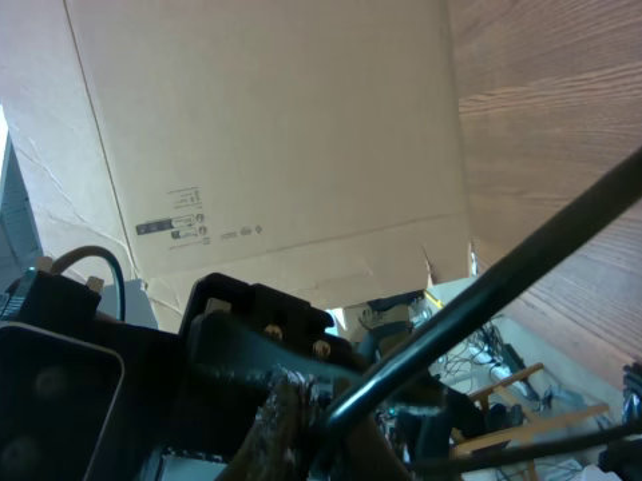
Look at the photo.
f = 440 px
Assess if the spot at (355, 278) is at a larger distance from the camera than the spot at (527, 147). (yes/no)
Yes

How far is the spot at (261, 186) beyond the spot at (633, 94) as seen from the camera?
35.4 centimetres

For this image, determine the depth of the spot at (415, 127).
85.0 centimetres

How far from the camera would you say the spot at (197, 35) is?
75.5 centimetres

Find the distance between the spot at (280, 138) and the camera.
81.1 centimetres

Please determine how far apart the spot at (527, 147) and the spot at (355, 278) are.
40.2 centimetres

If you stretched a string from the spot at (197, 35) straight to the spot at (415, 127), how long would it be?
43.4 centimetres

